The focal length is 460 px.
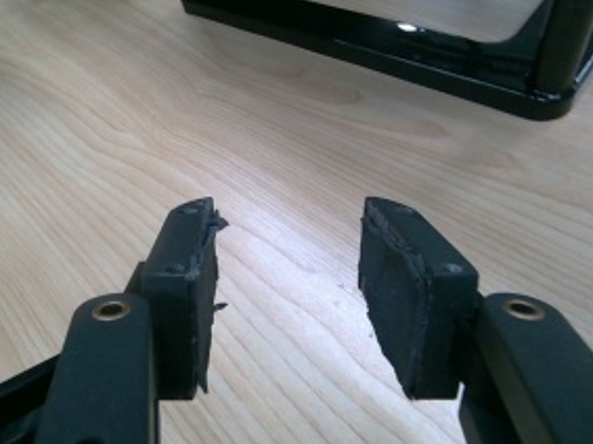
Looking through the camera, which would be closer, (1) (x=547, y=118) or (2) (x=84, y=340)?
(2) (x=84, y=340)

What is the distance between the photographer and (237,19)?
0.30 metres

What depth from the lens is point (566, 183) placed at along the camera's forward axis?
20.0 cm

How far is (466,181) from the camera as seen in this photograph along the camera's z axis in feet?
0.69

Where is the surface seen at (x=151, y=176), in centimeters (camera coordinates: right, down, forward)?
(-8.1, -2.5, 24.9)

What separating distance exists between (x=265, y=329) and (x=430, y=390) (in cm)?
11.5

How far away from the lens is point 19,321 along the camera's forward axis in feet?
0.70

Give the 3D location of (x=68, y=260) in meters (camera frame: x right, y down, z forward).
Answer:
(-0.120, 0.020, 0.229)

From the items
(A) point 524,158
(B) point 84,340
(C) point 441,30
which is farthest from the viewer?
(C) point 441,30

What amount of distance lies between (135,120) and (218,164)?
7.6cm

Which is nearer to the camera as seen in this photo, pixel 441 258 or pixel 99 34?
pixel 441 258

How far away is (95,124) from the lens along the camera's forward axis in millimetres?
285

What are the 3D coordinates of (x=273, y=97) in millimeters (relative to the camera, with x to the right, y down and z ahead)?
(-14, -73, 264)

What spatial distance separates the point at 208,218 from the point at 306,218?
12.3 cm

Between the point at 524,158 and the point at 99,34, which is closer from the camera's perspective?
the point at 524,158

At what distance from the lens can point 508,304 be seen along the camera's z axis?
0.241 feet

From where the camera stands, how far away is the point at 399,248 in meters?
0.09

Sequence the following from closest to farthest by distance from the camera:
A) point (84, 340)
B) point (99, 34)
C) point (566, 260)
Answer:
1. point (84, 340)
2. point (566, 260)
3. point (99, 34)

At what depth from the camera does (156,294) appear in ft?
0.24

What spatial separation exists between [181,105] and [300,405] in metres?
0.19

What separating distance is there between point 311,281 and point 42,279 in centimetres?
14.0

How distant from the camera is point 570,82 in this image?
208 millimetres

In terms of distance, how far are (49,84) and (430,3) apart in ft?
0.89
